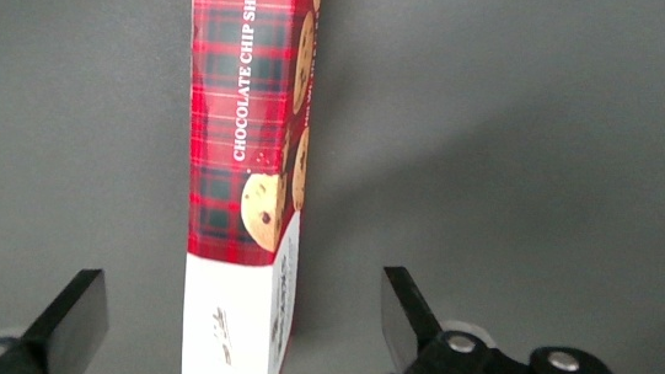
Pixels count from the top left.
### What's the image-vertical offset of the long dark red plaid carton @ x=246, y=99 from the gripper's line in the wrist camera? Answer in a sentence.
In the end effector frame, the vertical misalignment between the approach axis and the long dark red plaid carton @ x=246, y=99 is 56 millimeters up.

### how far do I still have to push forward to be even with the long dark red plaid carton @ x=246, y=99
Answer in a sentence.
The forward distance from the fingertips along the approach axis to the long dark red plaid carton @ x=246, y=99 is 27 millimeters.

